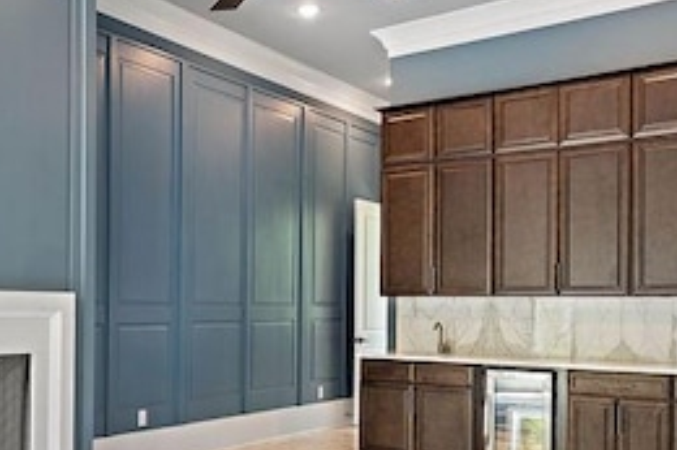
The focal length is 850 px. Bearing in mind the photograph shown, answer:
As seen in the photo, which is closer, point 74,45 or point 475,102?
point 74,45

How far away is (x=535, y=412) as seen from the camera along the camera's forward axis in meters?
5.66

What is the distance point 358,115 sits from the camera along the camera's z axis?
29.0 ft

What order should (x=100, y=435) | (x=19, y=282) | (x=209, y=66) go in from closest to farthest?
(x=19, y=282), (x=100, y=435), (x=209, y=66)

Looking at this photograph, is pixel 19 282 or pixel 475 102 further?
pixel 475 102

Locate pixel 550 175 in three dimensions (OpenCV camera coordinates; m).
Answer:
(1.33, -0.30, 5.96)

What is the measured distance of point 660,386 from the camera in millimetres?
5263

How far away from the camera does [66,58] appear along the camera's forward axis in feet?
14.8

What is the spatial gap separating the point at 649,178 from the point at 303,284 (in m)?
3.17

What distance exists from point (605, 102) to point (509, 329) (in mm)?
1658

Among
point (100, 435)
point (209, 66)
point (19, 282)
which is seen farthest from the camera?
point (209, 66)

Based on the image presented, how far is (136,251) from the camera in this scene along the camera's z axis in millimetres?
5938

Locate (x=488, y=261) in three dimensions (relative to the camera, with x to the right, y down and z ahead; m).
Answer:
(0.98, 0.27, 6.10)

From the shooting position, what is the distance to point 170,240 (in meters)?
6.27

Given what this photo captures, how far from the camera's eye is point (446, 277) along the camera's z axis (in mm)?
6211

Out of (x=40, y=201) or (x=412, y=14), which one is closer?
(x=40, y=201)

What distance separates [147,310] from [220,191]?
127 cm

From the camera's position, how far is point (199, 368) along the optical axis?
648cm

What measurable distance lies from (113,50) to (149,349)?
2108 millimetres

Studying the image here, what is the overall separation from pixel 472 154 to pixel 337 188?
7.89 feet

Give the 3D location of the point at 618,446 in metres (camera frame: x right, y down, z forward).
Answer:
(1.62, 1.33, 5.36)

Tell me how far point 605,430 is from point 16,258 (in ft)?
11.8

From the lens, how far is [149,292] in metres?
6.03
